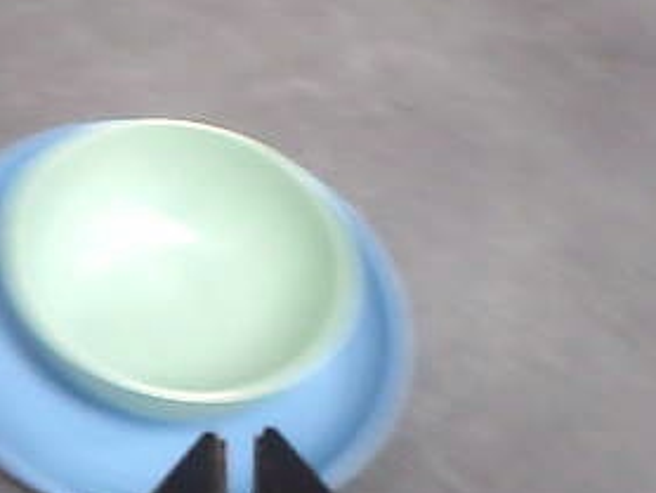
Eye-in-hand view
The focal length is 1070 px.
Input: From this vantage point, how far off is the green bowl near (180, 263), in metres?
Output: It's roughly 0.477 m from the lens.
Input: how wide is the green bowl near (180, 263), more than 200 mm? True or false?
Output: false
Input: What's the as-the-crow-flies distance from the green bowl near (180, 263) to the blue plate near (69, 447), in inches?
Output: Approximately 4.0 in.
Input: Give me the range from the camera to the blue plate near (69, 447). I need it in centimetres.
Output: It's roughly 41.0 cm from the lens.
